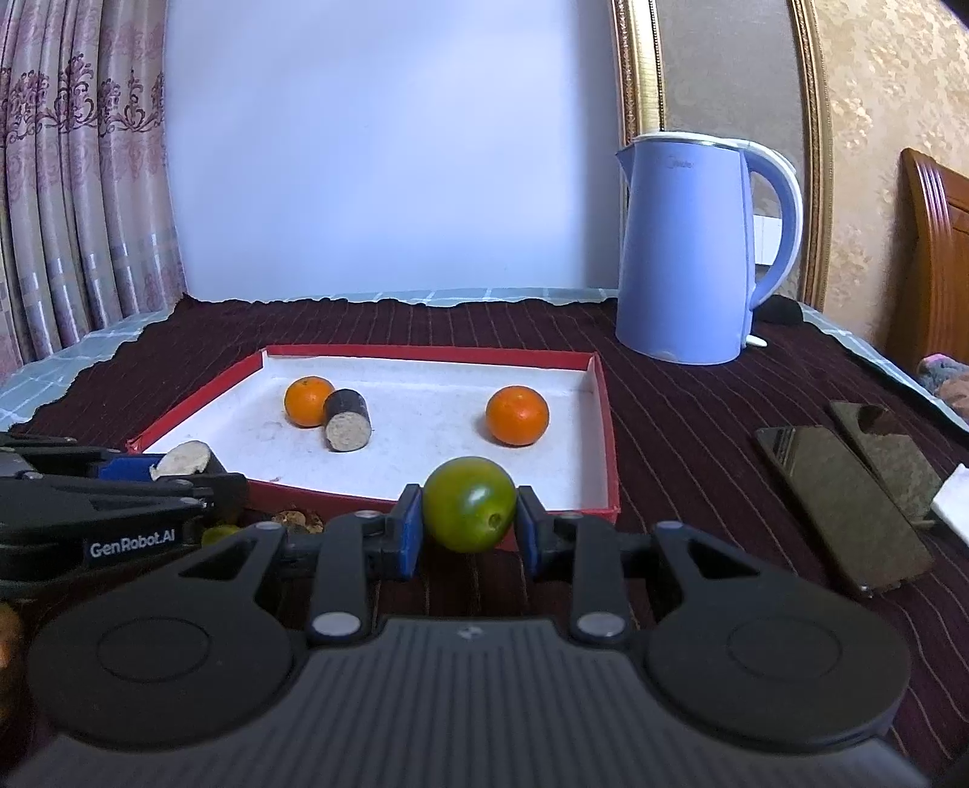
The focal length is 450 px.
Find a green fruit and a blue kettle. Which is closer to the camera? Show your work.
Green fruit: at (469, 496), depth ≈ 12.9 cm
Blue kettle: at (691, 291), depth ≈ 40.1 cm
Depths: 12.9 < 40.1
Closer to the camera: green fruit
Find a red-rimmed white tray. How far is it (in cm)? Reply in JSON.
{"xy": [425, 397], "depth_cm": 37.5}
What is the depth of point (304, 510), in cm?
22.6
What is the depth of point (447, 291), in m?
0.724
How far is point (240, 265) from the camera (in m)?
1.084
